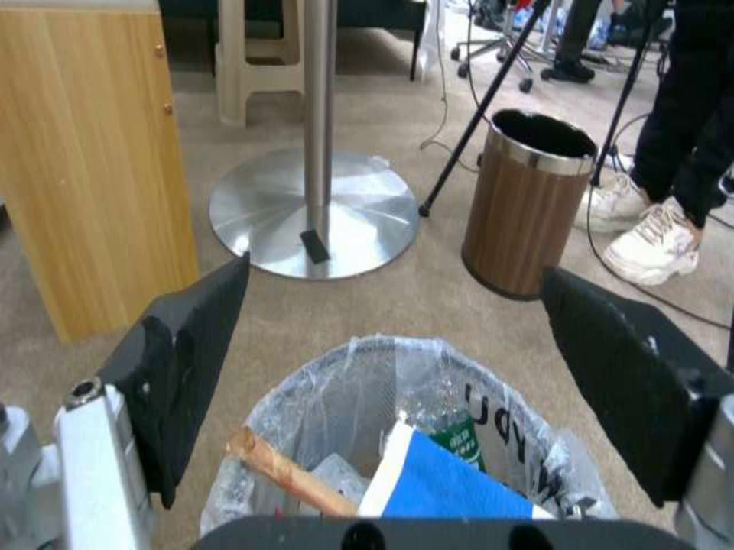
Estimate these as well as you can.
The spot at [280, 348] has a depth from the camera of 679 millimeters.
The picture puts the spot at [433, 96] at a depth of 1644 millimeters.
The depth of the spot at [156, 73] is 535 millimeters.
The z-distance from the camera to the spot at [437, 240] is 938 millimeters.
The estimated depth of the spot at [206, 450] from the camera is 547 millimeters.
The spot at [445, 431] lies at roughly 296 millimeters from the camera.
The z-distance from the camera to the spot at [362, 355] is 323 millimeters.
